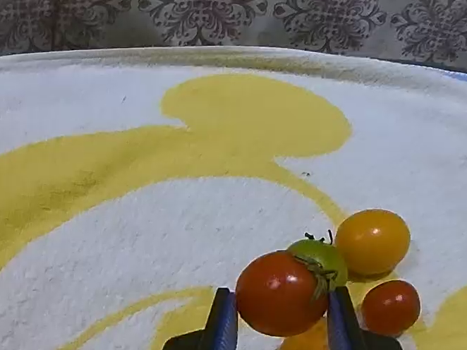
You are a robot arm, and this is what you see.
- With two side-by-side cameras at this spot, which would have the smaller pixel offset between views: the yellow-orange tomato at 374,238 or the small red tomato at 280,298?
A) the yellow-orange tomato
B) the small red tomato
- A
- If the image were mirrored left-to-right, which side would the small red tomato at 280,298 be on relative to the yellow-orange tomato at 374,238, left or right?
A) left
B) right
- B
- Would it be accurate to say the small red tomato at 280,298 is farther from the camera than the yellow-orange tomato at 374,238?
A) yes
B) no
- B
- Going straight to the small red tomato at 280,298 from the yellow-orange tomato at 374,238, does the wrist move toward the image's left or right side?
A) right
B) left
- B
